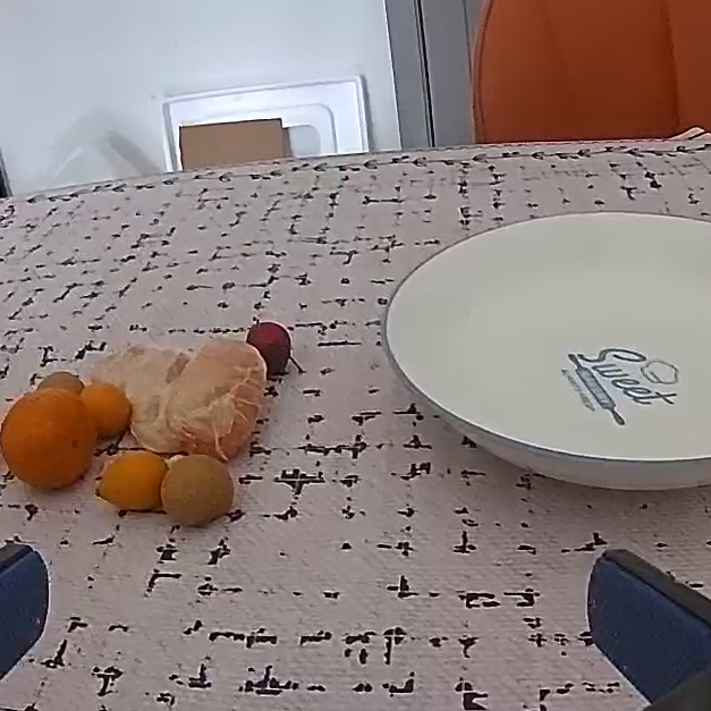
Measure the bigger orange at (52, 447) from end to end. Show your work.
Physical size ≈ 4.0 cm
Opposite edges: (26, 395), (70, 483)
Size in the image = √((70 - 26)² + (483 - 395)²) = 98 px
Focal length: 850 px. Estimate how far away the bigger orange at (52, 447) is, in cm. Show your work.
Distance = focal length × physical size / size in the image = 850 × 4.0 / 98 = 34.7 cm
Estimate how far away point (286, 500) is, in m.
0.319
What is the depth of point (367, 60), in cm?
178.7
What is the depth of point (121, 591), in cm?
28.5
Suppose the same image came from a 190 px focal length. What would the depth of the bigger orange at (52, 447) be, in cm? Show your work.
Distance = focal length × physical size / size in the image = 190 × 4.0 / 98 = 7.8 cm
